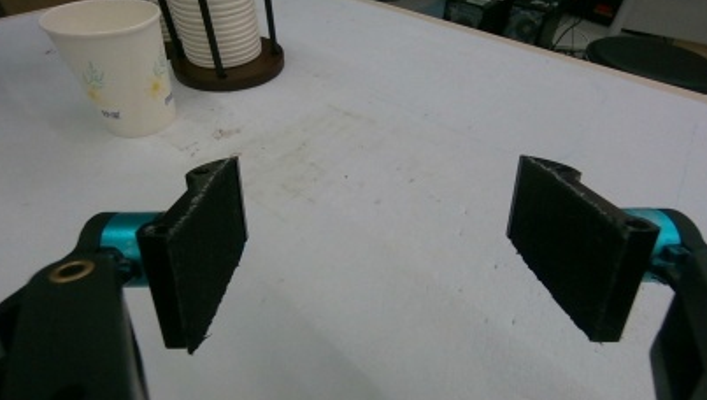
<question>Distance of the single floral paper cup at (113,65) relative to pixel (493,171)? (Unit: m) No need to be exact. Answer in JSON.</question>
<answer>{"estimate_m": 0.27}</answer>
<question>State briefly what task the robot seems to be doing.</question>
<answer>Possibly preparing to pick up a cup</answer>
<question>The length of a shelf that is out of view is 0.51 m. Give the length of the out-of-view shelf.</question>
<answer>0.51 m</answer>
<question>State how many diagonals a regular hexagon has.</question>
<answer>A regular hexagon has nine diagonals.</answer>
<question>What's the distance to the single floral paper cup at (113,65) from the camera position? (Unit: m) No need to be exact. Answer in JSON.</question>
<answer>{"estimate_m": 0.25}</answer>
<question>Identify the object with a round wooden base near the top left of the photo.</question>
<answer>It is a holder with dark upright rods containing a stack of white cups.</answer>
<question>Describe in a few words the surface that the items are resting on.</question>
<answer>A white, slightly dirty tabletop</answer>
